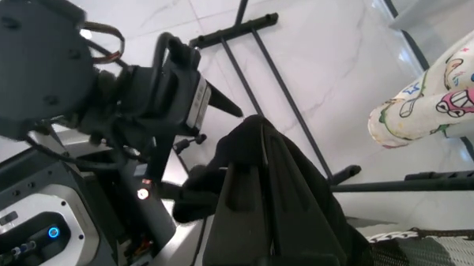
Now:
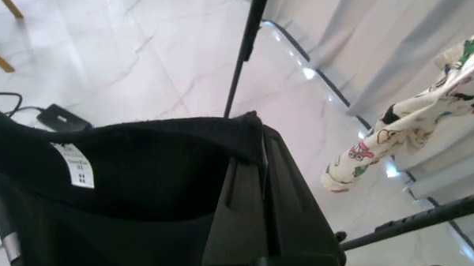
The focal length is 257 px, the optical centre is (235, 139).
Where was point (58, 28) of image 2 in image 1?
out of view
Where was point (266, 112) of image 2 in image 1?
[290, 16]
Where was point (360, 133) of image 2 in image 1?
[401, 54]
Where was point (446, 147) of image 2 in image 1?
out of view
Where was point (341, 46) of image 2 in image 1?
out of view
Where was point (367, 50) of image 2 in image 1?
out of view
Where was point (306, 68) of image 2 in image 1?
out of view
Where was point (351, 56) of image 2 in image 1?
out of view
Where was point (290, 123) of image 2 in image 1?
[318, 33]
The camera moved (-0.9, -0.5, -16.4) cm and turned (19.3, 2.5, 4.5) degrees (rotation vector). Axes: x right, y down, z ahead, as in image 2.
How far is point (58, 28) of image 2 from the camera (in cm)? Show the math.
Match in image 1: out of view, so can't triangulate
Estimated depth ≈ 145.4 cm
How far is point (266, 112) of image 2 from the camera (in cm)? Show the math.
Match in image 1: (290, 16)
Lens distortion: small
With the camera's turn undone = (290, 16) rotated by (-19.3, -2.5, -4.5) degrees = (268, 108)
Parallax in y = 108 - 112 = -4 px, too small to triangulate
Estimated depth ≈ 142.6 cm
